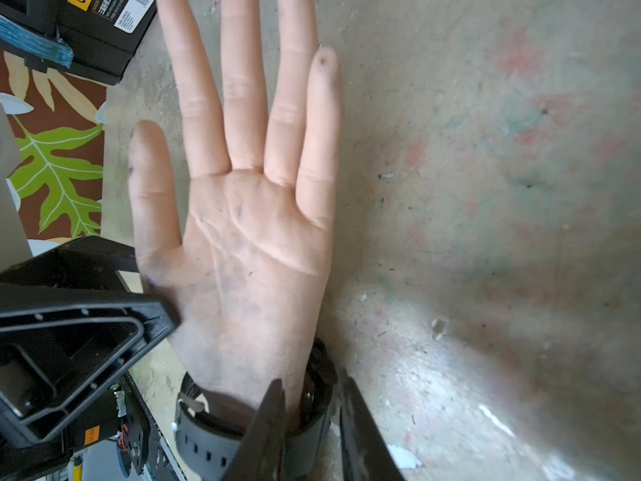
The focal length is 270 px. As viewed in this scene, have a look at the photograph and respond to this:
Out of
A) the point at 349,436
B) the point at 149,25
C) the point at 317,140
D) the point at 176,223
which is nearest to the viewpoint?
the point at 349,436

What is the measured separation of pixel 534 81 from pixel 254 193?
11.1cm

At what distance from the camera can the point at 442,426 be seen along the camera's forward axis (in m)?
0.12

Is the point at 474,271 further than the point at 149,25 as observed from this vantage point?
No

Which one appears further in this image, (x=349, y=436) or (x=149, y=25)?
(x=149, y=25)

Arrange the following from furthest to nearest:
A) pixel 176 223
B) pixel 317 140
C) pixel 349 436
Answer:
pixel 176 223 → pixel 317 140 → pixel 349 436

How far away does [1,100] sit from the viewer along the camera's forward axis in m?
0.45

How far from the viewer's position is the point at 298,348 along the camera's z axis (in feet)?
0.37

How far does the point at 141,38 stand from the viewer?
37.6 cm

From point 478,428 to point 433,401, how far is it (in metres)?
0.02

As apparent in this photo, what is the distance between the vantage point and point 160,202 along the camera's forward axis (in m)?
0.12

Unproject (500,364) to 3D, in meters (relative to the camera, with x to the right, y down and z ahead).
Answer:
(0.069, 0.045, 0.108)

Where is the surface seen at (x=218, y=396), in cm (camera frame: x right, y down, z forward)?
(-4.4, 6.3, 11.5)

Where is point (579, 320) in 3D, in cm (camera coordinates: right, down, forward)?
(8.6, 2.5, 9.4)

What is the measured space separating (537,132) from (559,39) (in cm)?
2.9

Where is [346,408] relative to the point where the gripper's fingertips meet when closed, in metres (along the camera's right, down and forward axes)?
(0.011, -0.005, -0.016)

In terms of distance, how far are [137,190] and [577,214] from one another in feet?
0.55

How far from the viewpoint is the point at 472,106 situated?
0.374ft

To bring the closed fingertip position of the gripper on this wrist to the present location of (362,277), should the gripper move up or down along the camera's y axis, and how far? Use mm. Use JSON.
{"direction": "up", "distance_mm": 32}

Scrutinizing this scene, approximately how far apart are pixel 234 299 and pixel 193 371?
0.04m

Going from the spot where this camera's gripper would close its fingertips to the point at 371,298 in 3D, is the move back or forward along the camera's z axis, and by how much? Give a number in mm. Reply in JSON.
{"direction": "forward", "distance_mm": 48}

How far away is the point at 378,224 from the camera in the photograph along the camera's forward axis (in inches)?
5.55

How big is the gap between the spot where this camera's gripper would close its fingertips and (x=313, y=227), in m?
0.06

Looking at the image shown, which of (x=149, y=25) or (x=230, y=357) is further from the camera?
(x=149, y=25)

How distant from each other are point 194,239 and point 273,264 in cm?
4.0

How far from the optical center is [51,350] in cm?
11.5

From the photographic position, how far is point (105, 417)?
37.5 centimetres
